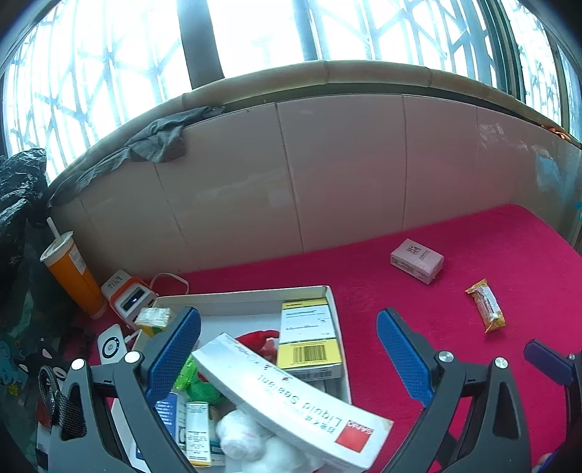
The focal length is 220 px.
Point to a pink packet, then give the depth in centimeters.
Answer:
(417, 260), 27.4 centimeters

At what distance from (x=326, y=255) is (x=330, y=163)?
5.87 inches

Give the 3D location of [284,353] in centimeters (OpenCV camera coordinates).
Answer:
(-0.3, 9.6, 18.2)

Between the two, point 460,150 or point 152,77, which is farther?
point 152,77

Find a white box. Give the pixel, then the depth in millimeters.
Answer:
(329, 291), 251 millimeters

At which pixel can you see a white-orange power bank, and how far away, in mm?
(127,295), 291 mm

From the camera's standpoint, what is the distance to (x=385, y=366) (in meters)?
0.197

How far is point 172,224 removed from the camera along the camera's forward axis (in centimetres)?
33.1

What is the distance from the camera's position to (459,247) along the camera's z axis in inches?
12.04

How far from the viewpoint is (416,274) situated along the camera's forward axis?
0.277m

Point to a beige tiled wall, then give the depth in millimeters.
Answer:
(327, 174), 313 millimeters

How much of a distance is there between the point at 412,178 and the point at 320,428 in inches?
14.49

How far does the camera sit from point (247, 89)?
259 mm

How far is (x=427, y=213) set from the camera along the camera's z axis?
0.363 meters

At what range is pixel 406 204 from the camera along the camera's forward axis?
35.0cm

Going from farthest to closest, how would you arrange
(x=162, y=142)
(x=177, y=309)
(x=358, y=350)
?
(x=177, y=309)
(x=162, y=142)
(x=358, y=350)

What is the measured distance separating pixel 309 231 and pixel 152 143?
281 millimetres

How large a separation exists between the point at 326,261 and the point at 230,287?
0.524ft

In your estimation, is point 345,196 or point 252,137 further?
point 345,196

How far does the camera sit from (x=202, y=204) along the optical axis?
1.047 ft

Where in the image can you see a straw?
(53, 227)

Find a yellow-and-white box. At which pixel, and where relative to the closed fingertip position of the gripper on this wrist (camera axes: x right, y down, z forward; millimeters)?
(309, 338), offset (21, 54, 68)

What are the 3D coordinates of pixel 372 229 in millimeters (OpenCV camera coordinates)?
(148, -26, 371)
